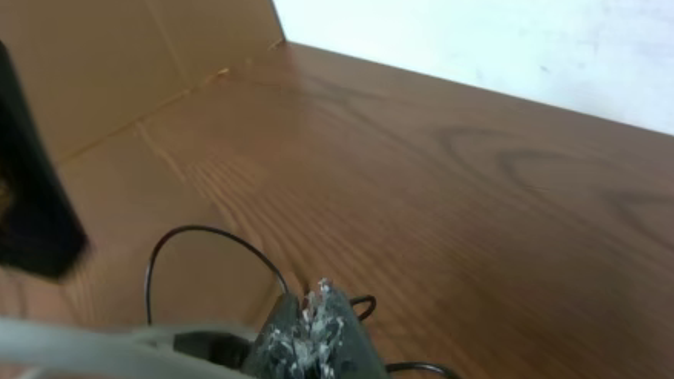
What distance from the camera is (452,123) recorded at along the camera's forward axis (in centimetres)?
59.5

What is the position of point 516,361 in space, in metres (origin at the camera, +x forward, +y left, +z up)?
(0.349, -0.120, -0.115)

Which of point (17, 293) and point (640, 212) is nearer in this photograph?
point (640, 212)

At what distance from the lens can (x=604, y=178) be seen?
1.506ft

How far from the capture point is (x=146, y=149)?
0.778 m

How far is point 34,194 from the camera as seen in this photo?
5.22 inches

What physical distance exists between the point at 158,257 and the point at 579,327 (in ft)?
1.355

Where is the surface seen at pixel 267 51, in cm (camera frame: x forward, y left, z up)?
(97.4, 13.8, 27.6)

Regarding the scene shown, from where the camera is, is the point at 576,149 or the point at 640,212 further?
the point at 576,149

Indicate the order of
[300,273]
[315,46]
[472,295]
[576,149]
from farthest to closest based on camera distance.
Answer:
[315,46]
[576,149]
[300,273]
[472,295]

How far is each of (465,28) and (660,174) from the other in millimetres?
269

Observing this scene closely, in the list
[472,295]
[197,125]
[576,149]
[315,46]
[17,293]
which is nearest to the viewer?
[472,295]

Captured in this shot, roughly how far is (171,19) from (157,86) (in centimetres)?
12.3

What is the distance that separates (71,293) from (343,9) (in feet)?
1.832

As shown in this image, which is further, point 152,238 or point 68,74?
point 68,74

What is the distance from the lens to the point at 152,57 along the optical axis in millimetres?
857

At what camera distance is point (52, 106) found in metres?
0.794

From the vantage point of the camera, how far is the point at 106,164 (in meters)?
0.775

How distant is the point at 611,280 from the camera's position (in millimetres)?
378

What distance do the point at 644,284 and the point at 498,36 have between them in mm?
316

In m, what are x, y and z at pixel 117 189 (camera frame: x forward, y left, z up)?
(0.703, 0.320, 0.000)

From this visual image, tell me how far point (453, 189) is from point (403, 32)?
0.956 feet

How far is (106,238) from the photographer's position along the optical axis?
60.8cm
